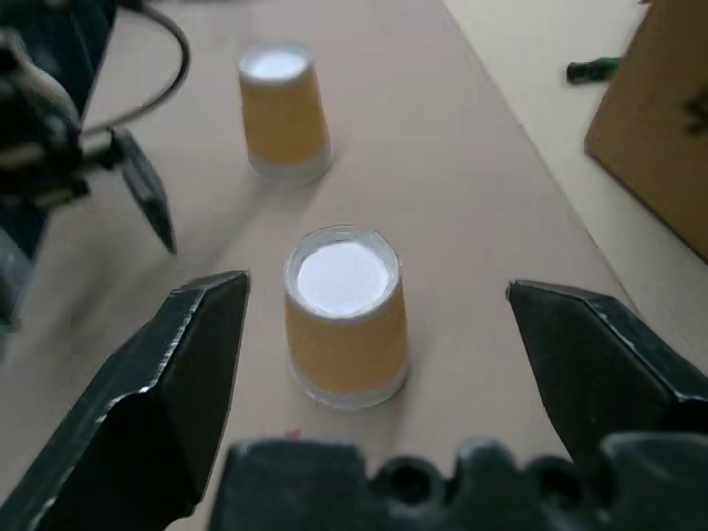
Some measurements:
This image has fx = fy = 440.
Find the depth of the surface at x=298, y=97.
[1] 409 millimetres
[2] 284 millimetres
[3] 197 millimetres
2
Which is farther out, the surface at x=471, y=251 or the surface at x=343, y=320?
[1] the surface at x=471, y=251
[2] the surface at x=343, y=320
1
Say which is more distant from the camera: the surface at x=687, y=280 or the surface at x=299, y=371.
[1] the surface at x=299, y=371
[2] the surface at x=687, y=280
2
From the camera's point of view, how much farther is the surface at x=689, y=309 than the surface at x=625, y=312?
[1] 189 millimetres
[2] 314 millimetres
1
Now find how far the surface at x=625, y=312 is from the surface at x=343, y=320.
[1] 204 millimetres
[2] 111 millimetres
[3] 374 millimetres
2
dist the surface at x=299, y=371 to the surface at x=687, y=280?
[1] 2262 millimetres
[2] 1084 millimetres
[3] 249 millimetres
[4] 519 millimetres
3
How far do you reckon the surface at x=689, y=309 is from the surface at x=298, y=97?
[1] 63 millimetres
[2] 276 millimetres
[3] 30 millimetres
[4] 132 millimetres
2
